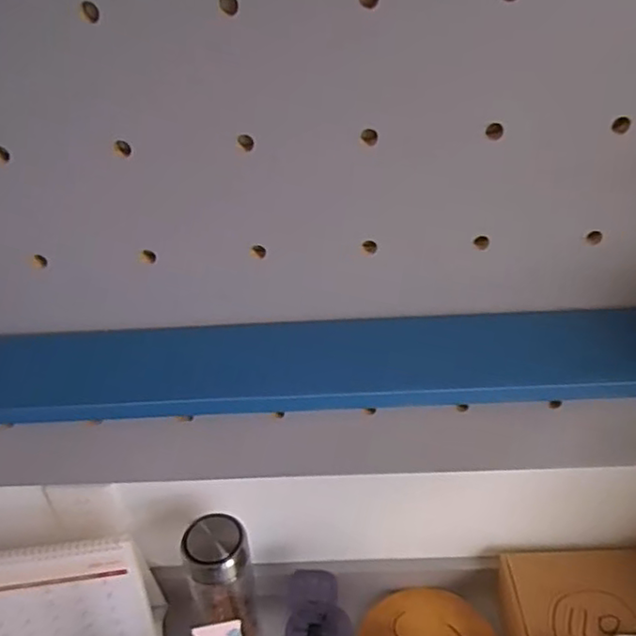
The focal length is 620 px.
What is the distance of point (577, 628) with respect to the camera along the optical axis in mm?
737

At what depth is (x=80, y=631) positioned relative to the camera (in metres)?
0.79

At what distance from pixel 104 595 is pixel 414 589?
0.41 meters

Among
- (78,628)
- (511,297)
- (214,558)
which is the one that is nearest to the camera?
(511,297)

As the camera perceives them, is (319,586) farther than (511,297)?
Yes

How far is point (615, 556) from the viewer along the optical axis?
31.16 inches

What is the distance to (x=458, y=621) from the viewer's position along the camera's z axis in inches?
32.99

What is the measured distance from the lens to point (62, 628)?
787mm

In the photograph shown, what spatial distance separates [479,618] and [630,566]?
0.21m

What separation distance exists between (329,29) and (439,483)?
0.60 meters

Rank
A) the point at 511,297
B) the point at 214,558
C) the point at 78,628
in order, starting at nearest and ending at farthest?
the point at 511,297
the point at 214,558
the point at 78,628

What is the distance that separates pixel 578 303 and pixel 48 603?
0.71 metres

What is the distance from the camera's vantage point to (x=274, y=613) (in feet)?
2.80

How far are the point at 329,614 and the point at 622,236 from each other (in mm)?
586

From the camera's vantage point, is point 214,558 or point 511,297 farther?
point 214,558

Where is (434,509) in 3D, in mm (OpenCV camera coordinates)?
(164, 270, 870)

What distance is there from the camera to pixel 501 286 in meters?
0.61

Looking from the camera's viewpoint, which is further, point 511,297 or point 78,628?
point 78,628

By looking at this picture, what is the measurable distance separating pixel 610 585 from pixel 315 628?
1.238ft

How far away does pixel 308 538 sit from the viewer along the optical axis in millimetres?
884

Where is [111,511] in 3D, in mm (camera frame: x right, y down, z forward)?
(-270, 254, 813)

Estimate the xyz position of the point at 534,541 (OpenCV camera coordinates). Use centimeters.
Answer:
(29.0, 30.1, 82.8)

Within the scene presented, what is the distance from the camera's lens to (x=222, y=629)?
0.71 metres
